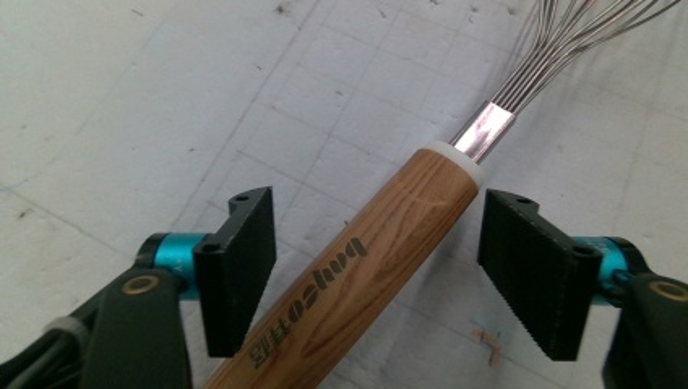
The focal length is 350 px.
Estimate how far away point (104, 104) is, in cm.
12.7
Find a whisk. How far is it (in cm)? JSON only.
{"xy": [570, 33], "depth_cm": 13.2}
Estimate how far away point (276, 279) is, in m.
0.109
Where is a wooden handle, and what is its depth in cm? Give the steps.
Location: (338, 295)
Endpoints: (315, 260), (377, 315)
Size in pixels = √((377 − 315)² + (315 − 260)²) = 83 px
Actual size ≈ 2.1 cm
Distance = focal length × actual size ÷ size in pixels = 350 × 2.1 ÷ 83 = 8.9 cm
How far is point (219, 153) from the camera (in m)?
0.121
